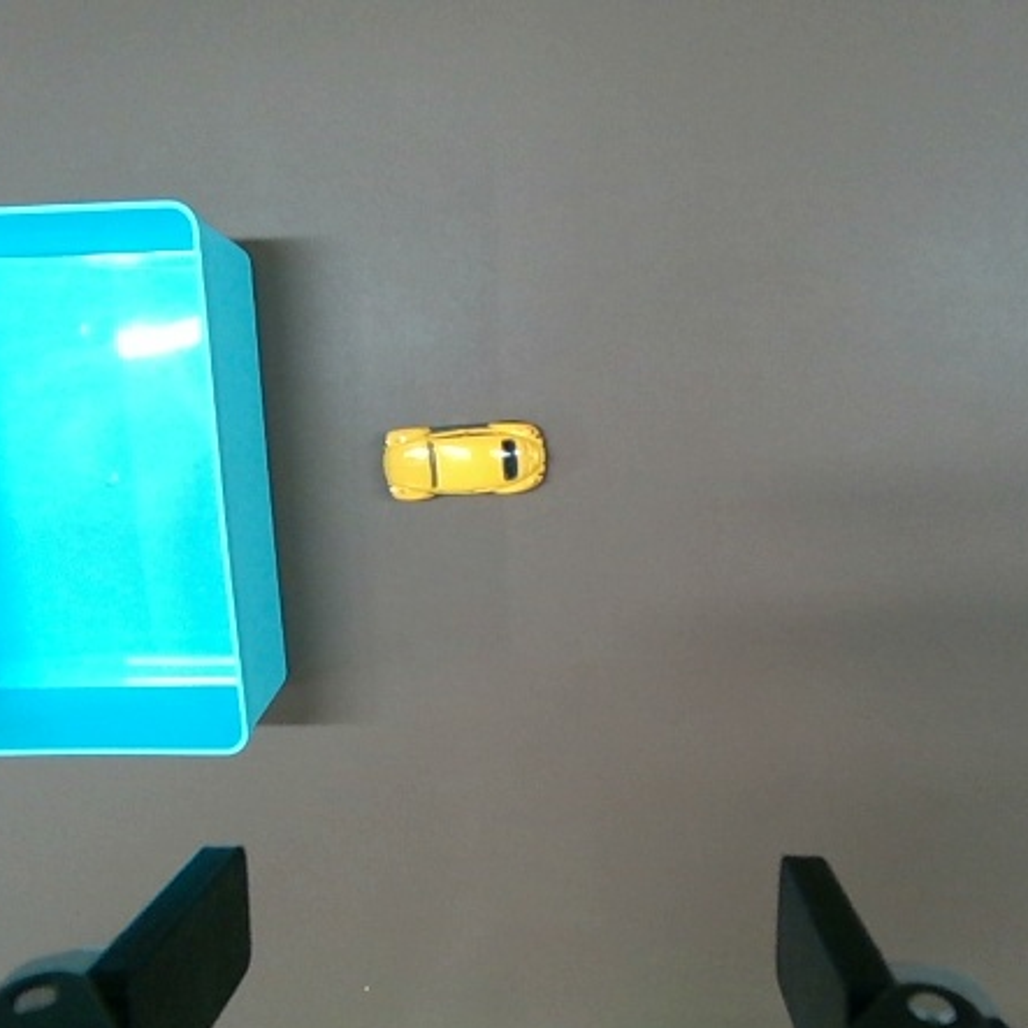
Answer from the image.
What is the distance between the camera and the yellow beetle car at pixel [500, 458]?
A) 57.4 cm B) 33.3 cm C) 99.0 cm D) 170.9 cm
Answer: A) 57.4 cm
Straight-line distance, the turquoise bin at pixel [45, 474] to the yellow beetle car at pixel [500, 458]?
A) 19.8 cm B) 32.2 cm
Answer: B) 32.2 cm
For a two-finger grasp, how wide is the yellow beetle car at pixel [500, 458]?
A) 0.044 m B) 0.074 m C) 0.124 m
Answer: A) 0.044 m
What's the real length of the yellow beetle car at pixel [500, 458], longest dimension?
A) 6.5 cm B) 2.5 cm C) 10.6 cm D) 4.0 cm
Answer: C) 10.6 cm
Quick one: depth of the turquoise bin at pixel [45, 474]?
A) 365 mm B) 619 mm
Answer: B) 619 mm
